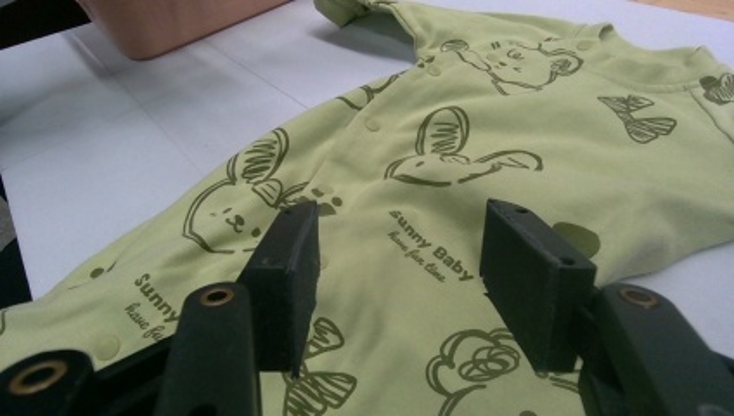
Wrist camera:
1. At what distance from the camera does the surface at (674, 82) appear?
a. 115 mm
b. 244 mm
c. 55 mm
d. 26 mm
b. 244 mm
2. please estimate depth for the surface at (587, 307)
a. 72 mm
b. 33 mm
a. 72 mm
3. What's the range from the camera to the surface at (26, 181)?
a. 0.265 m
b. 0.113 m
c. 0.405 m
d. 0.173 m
a. 0.265 m
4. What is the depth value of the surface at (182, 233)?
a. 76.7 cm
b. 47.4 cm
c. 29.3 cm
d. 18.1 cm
d. 18.1 cm
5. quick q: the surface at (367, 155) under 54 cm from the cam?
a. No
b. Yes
b. Yes
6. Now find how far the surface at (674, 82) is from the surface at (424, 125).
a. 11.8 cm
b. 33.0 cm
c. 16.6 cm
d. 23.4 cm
c. 16.6 cm
